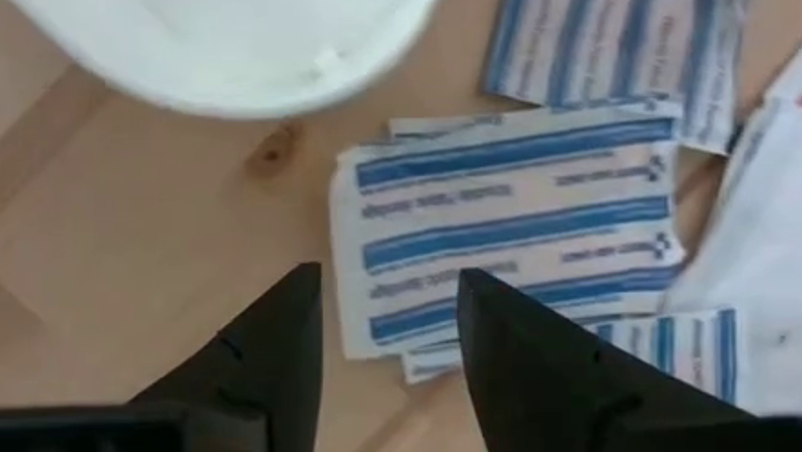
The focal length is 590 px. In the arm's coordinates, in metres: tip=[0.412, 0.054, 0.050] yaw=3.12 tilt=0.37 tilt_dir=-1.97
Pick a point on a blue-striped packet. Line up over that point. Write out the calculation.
Blue-striped packet: at (510, 220)
Going straight down, the gripper lands at: (363, 266)
Error right in the picture ≈ 0.037 m
Error up in the picture ≈ 0.011 m
Picture right, in the arm's axes = (cos(yaw), sin(yaw)) = (cos(3.12), sin(3.12)) = (-1.000, 0.022)
Picture up, in the arm's axes = (-sin(yaw), cos(yaw)) = (-0.022, -1.000)
Move = error right × picture right + error up × picture up = 0.037 × (-1.000, 0.022) + 0.011 × (-0.022, -1.000) = (-0.037, -0.010) m
Target = tip + move = (0.412, 0.054) + (-0.037, -0.010) = (0.375, 0.044) m
Distance to move = √((-0.037)² + (-0.010)²) = 0.038 m
Lined up before moving (within 0.02 m)? 0.038 ≥ 0.02, so no
